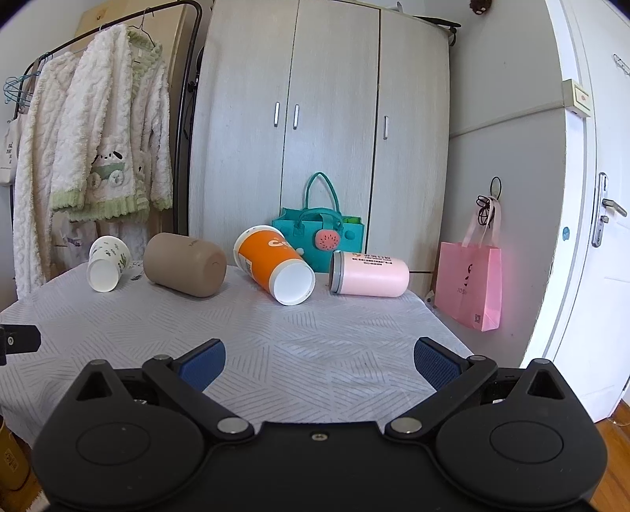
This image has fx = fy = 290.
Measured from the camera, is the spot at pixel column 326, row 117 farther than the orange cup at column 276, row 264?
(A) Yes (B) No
(A)

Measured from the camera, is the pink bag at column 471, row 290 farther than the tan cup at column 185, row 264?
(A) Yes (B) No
(A)

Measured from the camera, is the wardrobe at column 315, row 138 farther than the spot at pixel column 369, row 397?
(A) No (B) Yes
(B)

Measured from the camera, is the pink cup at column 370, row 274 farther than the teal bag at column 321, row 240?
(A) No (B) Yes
(A)

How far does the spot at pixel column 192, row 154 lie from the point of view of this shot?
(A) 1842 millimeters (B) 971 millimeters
(B)

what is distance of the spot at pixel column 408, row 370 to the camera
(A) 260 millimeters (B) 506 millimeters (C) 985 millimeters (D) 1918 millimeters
(A)

